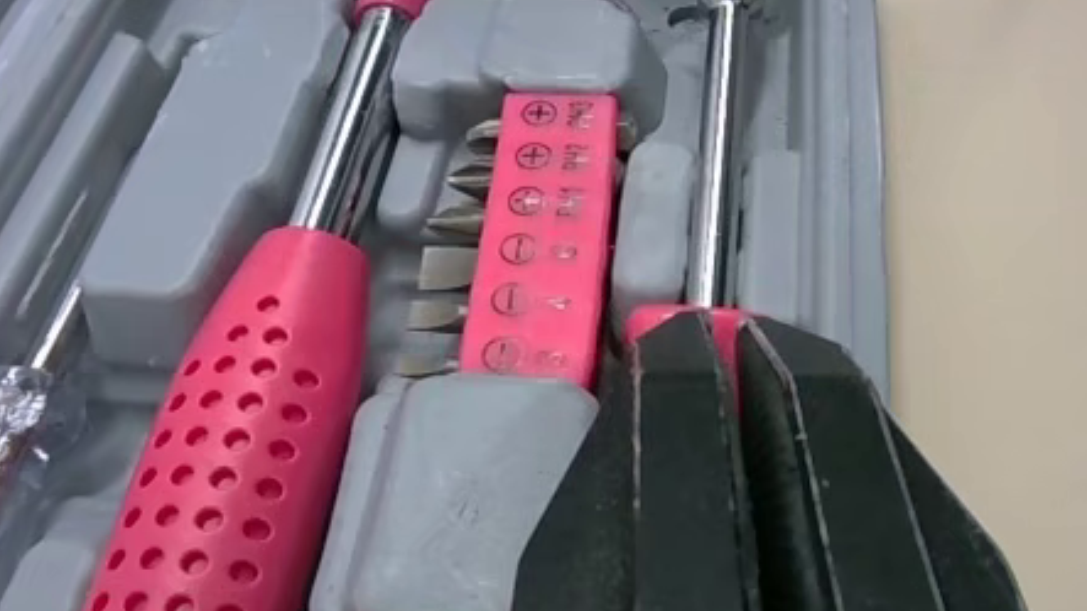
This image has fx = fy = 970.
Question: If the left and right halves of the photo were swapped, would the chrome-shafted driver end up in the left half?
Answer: Yes

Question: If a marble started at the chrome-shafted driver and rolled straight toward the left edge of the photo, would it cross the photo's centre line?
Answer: Yes

